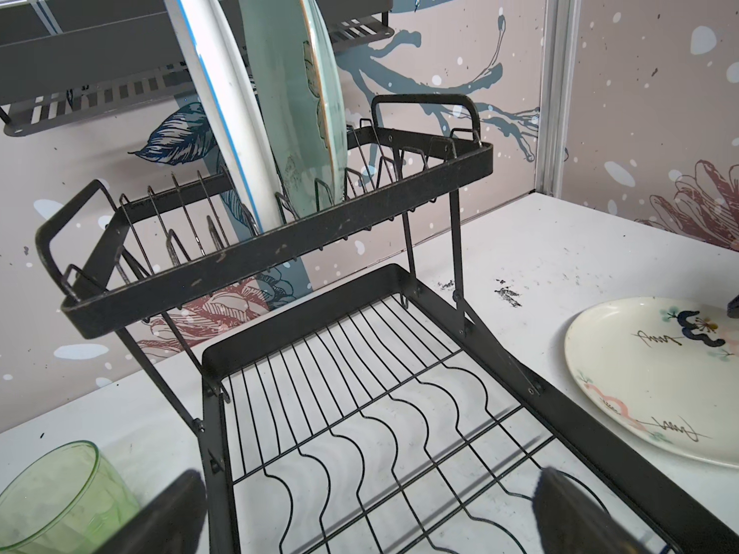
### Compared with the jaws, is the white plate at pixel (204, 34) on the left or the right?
left

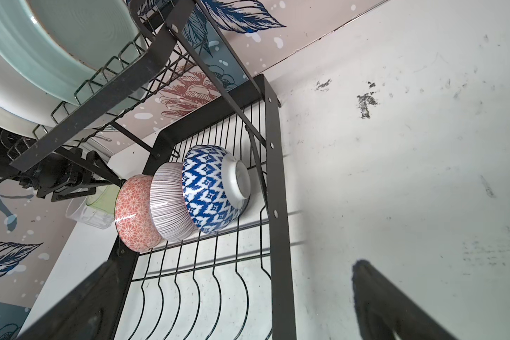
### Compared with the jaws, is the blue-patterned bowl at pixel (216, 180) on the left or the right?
left

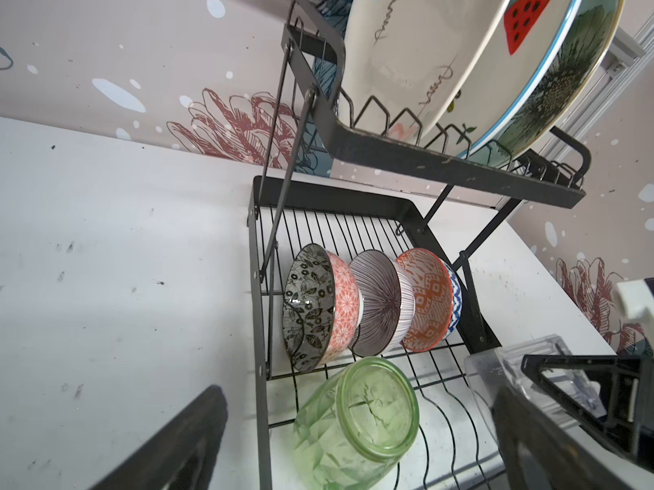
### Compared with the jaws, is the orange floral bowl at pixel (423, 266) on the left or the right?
right

